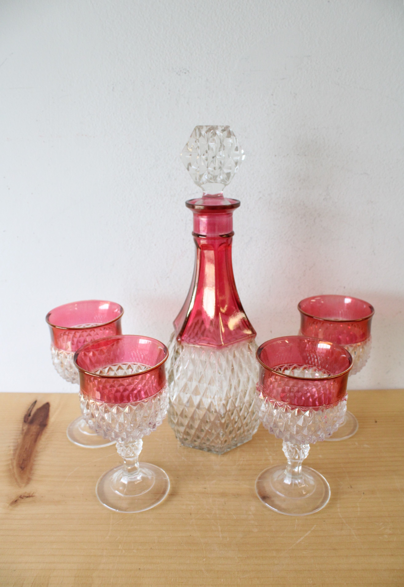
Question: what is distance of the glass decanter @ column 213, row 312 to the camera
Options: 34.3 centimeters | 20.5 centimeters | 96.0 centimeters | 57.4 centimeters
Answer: 57.4 centimeters

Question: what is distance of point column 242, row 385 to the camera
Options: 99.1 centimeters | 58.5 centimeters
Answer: 58.5 centimeters

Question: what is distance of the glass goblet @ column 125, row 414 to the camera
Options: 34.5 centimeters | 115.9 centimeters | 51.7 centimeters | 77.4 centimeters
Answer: 51.7 centimeters

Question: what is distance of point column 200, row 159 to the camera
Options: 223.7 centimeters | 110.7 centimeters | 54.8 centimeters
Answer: 54.8 centimeters

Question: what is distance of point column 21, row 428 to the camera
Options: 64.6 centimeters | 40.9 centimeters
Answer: 64.6 centimeters

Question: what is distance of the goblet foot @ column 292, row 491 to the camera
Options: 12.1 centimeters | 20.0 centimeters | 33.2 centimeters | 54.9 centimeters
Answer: 54.9 centimeters

